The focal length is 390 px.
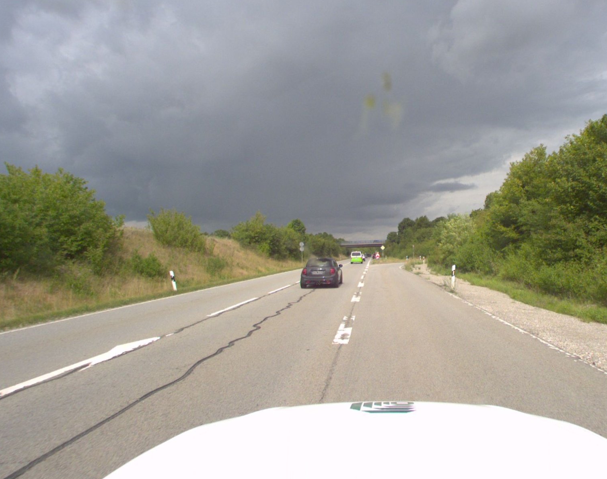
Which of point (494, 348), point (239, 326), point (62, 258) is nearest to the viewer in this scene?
point (494, 348)

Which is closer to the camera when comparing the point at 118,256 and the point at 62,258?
the point at 62,258

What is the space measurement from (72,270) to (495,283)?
63.8 feet

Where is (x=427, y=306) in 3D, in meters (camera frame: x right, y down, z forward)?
(3.43, 1.82, 10.20)

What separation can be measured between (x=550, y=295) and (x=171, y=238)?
27.0 metres

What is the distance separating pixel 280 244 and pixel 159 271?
3542 centimetres

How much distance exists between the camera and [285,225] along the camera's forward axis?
79.1 m

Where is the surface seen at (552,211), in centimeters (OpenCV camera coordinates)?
(993, -114, 1400)

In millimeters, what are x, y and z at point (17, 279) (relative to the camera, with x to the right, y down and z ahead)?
(-10210, 1500, 16596)

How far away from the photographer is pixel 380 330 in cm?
735

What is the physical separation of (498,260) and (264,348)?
17287 millimetres

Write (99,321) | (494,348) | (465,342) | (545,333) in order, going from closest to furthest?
(494,348)
(465,342)
(545,333)
(99,321)

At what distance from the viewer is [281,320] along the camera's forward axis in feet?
30.2

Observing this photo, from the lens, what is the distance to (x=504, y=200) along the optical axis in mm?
23978

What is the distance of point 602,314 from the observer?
811 cm

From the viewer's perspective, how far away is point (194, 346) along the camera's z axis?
6932 mm

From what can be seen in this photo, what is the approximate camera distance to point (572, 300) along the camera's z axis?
34.5 ft

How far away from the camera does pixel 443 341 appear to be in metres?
6.21

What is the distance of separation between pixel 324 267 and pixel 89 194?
13.9m

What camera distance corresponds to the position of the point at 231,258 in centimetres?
3920

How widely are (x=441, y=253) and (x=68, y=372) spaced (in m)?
35.4

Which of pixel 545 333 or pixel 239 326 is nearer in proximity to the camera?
pixel 545 333

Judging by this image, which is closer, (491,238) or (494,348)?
(494,348)
